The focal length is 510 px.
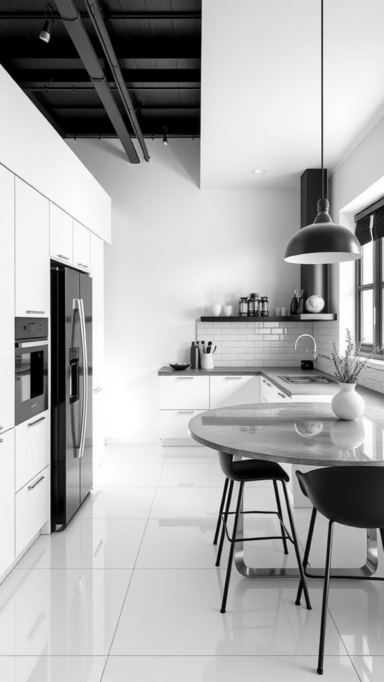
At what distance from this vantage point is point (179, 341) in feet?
19.5

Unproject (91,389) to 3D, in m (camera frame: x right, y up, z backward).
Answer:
(-0.84, -0.41, -4.25)

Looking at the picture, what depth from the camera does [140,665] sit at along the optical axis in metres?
2.04

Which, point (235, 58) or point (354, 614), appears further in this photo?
point (235, 58)

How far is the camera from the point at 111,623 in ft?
7.65

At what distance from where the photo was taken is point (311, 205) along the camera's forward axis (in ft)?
17.1

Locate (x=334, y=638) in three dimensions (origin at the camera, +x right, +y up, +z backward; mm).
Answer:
(611, -1277, -2201)

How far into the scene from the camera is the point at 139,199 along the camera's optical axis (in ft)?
19.3

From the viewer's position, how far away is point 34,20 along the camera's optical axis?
3594 millimetres

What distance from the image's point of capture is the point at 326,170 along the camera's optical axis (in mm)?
5102

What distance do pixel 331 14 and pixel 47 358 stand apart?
8.17 feet

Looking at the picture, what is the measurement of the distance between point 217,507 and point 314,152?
3.21 metres

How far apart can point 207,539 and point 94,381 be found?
1.90 m

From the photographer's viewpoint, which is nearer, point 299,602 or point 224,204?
point 299,602

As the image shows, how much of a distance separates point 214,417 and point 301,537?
111 cm

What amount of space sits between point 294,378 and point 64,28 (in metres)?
3.36

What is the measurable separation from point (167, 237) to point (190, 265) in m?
0.41

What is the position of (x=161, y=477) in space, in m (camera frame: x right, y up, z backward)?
(-0.27, -1.22, -4.61)

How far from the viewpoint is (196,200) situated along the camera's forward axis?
5.91m

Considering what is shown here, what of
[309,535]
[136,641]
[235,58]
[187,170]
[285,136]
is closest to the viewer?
[136,641]

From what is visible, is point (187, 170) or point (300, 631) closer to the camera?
point (300, 631)

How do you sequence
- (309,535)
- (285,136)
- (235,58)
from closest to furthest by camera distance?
(309,535)
(235,58)
(285,136)

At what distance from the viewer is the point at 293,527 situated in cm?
256
